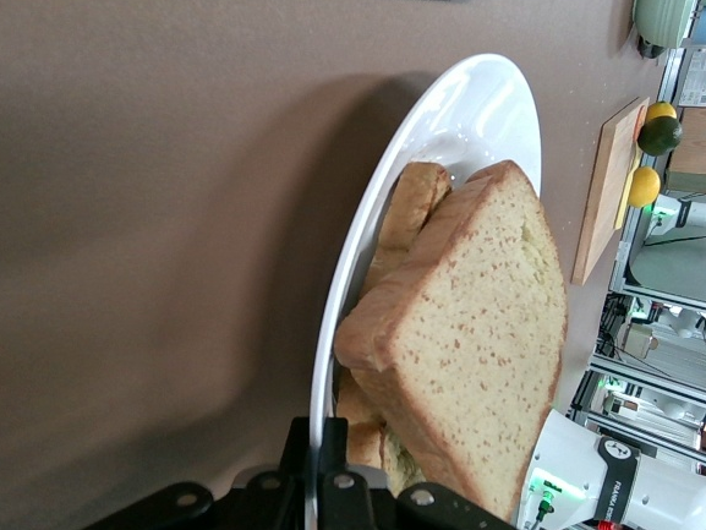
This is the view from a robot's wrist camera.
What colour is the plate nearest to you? White
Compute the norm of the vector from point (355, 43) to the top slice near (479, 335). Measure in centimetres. 11.2 cm
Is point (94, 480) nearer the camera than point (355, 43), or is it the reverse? Point (94, 480)
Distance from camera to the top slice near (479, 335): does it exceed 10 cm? Yes
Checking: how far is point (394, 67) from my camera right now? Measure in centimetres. 18.3 cm
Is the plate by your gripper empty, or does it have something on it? It has slices of bread on it.
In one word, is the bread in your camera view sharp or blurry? Sharp
